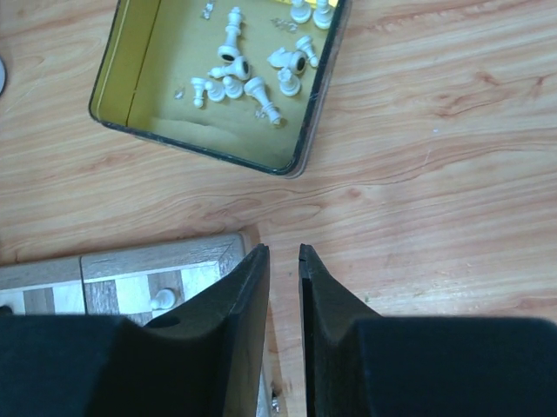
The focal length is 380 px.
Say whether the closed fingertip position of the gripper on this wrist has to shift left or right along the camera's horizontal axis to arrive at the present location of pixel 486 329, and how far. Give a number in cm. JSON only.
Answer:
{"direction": "right", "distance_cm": 1.6}

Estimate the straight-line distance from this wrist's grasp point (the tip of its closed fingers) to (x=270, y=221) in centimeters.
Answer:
17.5

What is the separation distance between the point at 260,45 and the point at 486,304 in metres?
0.285

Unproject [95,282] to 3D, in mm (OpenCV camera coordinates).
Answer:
(-155, 63, 325)

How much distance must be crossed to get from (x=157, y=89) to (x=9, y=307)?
0.232m

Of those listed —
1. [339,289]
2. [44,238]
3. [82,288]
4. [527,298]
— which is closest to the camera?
[339,289]

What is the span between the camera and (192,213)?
33.8cm

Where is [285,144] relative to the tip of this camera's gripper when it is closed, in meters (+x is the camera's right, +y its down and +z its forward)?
(0.004, -0.073, 0.169)

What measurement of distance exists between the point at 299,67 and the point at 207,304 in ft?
0.873

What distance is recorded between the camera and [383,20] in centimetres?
30.8

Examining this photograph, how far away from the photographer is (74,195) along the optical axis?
36.2 cm

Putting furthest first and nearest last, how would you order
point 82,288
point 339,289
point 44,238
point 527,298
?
point 44,238 → point 82,288 → point 527,298 → point 339,289

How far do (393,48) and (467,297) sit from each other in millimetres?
214

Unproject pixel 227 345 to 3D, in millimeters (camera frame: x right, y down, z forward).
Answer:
(-9, 24, 66)

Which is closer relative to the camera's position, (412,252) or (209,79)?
(412,252)

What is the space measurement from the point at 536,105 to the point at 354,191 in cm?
15.9

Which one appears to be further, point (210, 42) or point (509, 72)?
point (210, 42)

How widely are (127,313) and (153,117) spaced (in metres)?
0.172

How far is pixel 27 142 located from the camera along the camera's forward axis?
0.373m

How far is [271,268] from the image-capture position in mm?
323

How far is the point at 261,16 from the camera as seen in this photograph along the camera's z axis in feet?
1.065

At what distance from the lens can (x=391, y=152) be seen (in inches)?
12.01

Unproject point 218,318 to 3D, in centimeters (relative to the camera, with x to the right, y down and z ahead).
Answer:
(-1.2, 2.3, 7.8)

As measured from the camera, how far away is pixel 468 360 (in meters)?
0.030

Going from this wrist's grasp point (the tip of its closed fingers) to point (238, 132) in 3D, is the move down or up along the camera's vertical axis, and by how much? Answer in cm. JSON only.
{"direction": "up", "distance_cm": 8.5}

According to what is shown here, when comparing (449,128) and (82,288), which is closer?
(449,128)

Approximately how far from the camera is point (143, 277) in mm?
317
